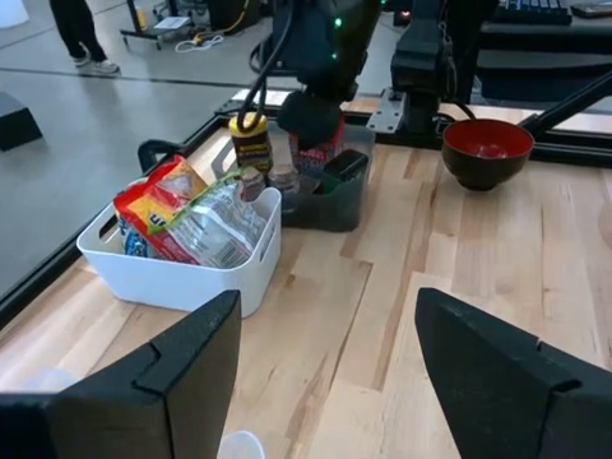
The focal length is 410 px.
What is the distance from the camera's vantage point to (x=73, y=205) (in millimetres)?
2275

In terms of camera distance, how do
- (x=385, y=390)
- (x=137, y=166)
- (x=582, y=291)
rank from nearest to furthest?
(x=385, y=390), (x=582, y=291), (x=137, y=166)

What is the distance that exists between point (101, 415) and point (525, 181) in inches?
25.74

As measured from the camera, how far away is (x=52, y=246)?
200.0 centimetres

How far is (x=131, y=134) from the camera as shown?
2.917 meters

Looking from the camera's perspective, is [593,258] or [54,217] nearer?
[593,258]

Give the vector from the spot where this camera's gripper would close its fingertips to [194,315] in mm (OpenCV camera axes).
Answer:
(-30, -2, -22)

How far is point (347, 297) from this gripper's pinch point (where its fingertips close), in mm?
344

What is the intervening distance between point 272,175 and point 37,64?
4723mm

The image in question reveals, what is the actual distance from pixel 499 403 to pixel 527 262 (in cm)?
45.7

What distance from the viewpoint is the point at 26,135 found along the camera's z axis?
2.904 metres

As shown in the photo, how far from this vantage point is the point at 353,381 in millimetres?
371

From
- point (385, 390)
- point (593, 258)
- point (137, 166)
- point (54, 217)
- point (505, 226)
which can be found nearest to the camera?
point (385, 390)

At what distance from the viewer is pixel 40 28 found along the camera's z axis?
4960 millimetres

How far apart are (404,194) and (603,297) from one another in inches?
10.25

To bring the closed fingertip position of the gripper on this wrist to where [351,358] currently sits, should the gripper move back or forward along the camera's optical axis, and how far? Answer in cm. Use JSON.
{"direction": "forward", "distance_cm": 28.0}

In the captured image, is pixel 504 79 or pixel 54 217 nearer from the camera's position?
pixel 504 79

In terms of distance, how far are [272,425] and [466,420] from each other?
0.978ft

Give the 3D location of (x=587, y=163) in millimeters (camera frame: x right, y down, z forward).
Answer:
(410, -96, 614)

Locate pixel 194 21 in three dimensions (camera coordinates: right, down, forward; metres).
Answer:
(-1.389, -2.586, 5.071)

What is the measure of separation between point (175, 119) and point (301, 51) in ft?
9.785

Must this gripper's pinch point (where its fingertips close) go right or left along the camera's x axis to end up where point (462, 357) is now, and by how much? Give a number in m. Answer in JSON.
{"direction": "right", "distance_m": 0.025}

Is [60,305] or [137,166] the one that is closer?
[60,305]

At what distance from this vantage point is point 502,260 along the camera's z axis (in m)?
0.478

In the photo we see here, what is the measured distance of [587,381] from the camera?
6.2 centimetres

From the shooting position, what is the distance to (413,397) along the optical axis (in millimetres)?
357

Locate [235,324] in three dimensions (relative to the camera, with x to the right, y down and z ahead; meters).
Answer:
(-0.017, 0.022, 0.096)
